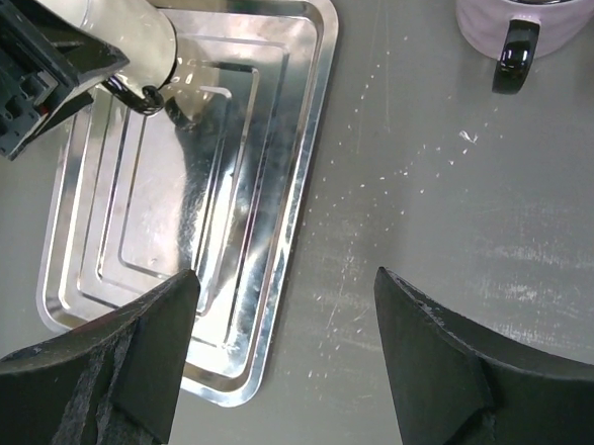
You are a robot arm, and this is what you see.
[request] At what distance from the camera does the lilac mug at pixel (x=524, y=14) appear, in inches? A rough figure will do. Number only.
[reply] 8
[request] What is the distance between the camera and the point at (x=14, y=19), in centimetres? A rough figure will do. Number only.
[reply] 20
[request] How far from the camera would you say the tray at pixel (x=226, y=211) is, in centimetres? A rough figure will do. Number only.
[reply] 34
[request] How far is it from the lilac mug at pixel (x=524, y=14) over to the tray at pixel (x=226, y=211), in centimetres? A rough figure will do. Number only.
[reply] 25
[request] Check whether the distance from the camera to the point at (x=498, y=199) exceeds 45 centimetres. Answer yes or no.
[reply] No
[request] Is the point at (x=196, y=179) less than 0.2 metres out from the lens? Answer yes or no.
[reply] No
